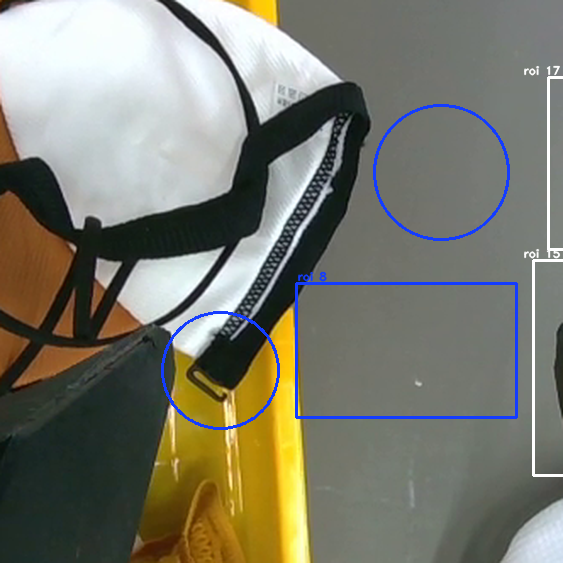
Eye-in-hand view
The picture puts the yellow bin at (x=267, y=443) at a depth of 27.5 centimeters.
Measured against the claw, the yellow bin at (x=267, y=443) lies left.
